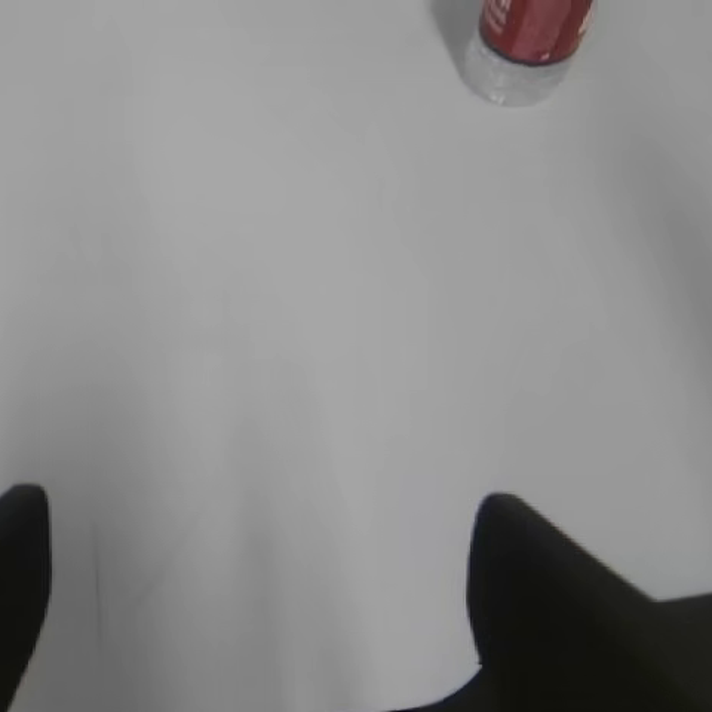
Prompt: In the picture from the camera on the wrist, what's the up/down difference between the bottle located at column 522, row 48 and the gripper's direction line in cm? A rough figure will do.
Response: up by 8 cm

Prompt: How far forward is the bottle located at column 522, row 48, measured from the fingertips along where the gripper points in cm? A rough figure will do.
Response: 34 cm

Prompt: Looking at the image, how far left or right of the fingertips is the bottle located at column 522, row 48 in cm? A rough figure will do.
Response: right by 15 cm

